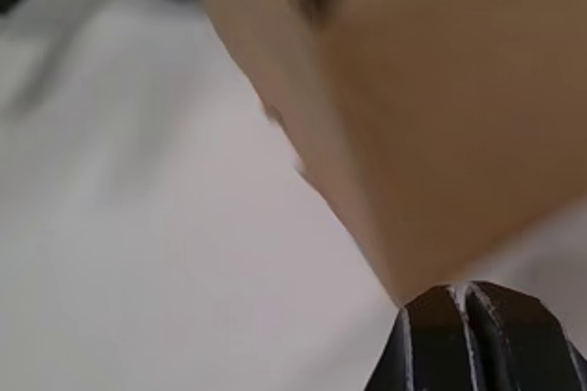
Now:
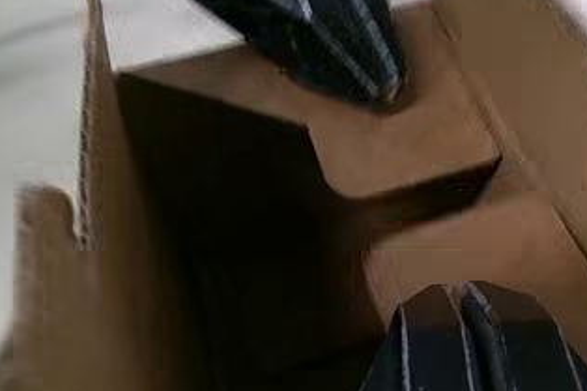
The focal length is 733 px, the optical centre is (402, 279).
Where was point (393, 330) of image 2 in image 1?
on the gripper
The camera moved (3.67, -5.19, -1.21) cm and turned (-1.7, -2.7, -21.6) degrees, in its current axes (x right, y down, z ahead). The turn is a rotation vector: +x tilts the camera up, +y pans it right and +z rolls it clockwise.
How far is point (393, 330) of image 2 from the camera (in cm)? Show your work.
Same point in image 1: it moves with the camera, so can't triangulate
Depth by eye ≈ 8.1 cm
